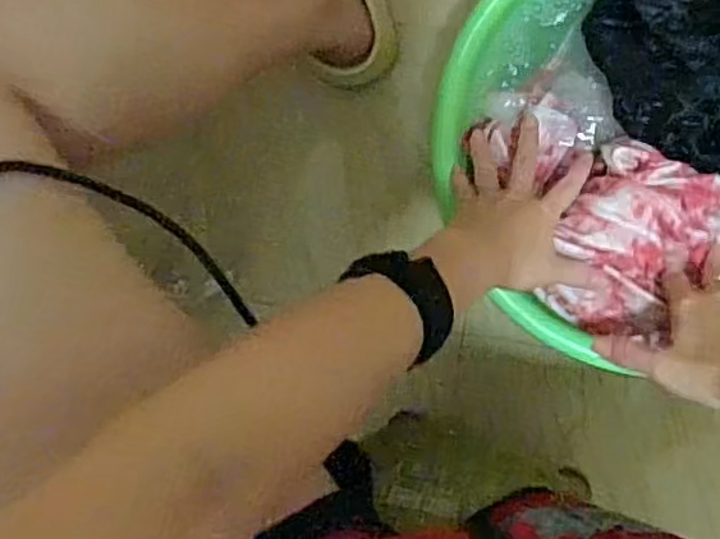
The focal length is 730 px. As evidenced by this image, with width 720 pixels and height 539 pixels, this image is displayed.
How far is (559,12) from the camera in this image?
1.844 ft

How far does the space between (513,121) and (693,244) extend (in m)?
0.179

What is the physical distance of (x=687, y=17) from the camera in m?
0.494

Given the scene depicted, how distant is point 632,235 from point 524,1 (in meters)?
0.215

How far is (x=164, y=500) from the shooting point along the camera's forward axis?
0.286 metres

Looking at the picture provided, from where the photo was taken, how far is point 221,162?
2.049ft

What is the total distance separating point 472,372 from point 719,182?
337 millimetres

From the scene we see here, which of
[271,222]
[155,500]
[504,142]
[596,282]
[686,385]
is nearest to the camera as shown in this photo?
[155,500]

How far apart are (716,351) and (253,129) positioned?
1.336 feet

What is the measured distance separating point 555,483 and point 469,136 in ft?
1.162

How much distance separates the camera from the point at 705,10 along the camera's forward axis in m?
0.490

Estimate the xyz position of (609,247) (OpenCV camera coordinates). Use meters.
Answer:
(0.180, -0.015, 0.506)

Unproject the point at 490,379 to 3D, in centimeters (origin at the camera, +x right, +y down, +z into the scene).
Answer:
(13.7, 11.0, 75.7)

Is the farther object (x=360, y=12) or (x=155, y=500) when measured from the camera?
(x=360, y=12)

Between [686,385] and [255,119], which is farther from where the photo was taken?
[255,119]

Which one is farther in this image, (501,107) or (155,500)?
(501,107)

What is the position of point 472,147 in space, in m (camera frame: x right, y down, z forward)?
(0.091, -0.097, 0.569)

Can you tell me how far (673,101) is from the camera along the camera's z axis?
512 millimetres

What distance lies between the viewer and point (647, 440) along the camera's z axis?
706 millimetres

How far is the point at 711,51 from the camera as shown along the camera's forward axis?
0.497 metres

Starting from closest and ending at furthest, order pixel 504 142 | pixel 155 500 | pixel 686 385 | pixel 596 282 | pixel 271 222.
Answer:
pixel 155 500 < pixel 686 385 < pixel 596 282 < pixel 504 142 < pixel 271 222

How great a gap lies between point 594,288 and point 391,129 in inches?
11.00

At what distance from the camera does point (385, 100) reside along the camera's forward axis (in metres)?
0.695
